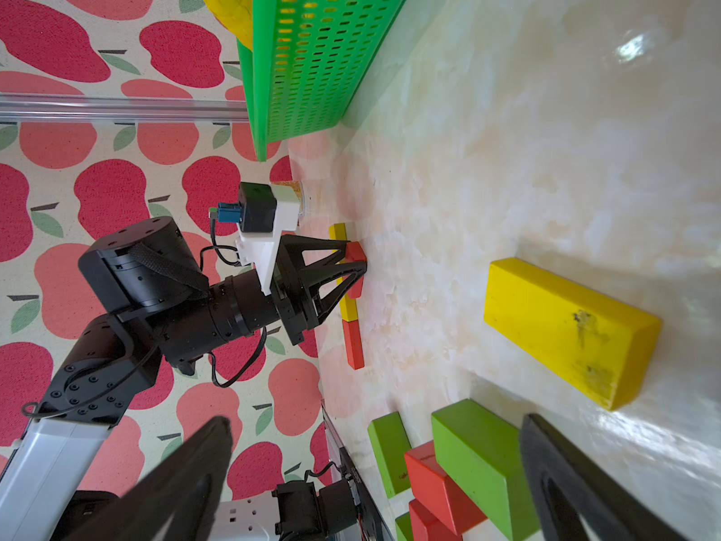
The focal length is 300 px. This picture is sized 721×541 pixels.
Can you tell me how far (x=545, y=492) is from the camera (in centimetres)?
8.2

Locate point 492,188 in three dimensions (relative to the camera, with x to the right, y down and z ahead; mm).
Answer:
(67, -39, 149)

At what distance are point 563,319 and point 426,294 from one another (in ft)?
0.385

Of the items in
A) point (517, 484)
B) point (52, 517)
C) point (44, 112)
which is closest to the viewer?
point (517, 484)

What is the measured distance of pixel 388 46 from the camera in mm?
224

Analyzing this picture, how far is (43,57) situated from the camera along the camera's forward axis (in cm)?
55.1

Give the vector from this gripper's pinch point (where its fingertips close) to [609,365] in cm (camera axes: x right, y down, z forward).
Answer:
(7.8, -1.9, 0.0)

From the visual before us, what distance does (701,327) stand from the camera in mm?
85

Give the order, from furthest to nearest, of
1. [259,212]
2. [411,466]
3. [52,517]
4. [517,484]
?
1. [52,517]
2. [259,212]
3. [411,466]
4. [517,484]

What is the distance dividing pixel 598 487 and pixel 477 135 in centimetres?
14.1

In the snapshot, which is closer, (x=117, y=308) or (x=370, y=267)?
(x=117, y=308)

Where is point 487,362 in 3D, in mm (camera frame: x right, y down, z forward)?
(73, 49, 173)

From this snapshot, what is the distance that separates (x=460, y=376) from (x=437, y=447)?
0.140 feet

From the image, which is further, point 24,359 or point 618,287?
point 24,359

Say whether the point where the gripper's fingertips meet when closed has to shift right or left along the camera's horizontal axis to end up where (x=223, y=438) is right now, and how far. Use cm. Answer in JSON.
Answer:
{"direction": "left", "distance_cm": 4.7}

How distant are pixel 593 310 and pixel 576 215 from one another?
1.39 inches

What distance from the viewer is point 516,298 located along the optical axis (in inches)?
5.05

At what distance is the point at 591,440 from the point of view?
0.402 feet

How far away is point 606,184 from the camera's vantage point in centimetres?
10.2

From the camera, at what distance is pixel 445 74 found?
169mm

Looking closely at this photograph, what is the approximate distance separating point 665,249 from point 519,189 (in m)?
0.058

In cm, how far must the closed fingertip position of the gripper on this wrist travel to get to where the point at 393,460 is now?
22.6

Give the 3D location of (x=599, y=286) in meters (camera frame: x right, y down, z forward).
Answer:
(0.089, 0.005, 0.109)

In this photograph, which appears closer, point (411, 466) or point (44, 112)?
point (411, 466)

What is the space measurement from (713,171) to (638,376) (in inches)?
2.42

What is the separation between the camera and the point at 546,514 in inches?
3.21

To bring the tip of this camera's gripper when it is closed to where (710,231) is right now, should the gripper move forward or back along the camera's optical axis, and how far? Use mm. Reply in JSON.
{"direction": "back", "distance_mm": 17}
